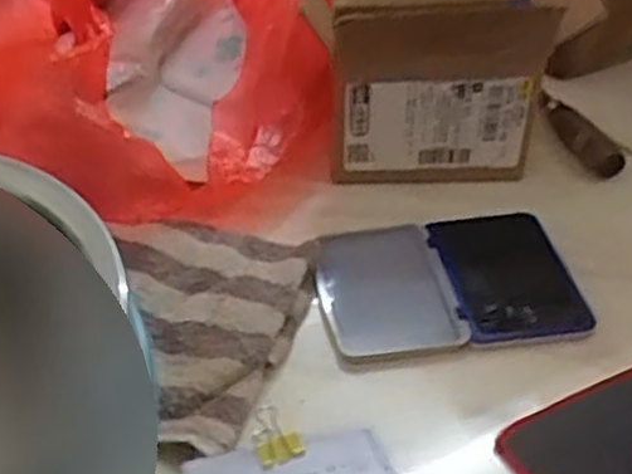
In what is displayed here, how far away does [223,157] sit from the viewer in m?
0.652

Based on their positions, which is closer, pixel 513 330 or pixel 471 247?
pixel 513 330

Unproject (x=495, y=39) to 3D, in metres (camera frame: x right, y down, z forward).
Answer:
(0.116, -0.128, 0.594)

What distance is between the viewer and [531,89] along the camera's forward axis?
25.08 inches

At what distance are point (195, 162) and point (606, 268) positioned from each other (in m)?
0.304

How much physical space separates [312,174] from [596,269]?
0.764 feet

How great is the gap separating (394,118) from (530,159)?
4.68 inches

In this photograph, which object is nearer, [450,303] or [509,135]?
[450,303]

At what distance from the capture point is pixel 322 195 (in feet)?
2.244

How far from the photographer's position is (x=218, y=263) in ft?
1.909

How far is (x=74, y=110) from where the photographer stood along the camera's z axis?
1.864 feet

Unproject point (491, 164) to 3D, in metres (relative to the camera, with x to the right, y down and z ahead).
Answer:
(0.131, -0.054, 0.678)

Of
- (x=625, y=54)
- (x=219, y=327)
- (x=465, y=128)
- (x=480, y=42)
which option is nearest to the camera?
(x=219, y=327)

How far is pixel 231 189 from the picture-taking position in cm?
64.1

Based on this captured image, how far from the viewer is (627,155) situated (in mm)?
688

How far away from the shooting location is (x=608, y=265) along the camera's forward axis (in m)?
0.608

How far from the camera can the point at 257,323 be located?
1.777 feet

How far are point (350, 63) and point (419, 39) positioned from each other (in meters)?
0.048

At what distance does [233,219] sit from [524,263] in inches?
7.99

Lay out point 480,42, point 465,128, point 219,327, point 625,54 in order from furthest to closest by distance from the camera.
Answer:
point 625,54 > point 465,128 > point 480,42 > point 219,327

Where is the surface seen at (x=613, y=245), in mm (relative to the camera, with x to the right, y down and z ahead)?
(203, 7, 625)

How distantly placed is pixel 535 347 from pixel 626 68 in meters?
0.382
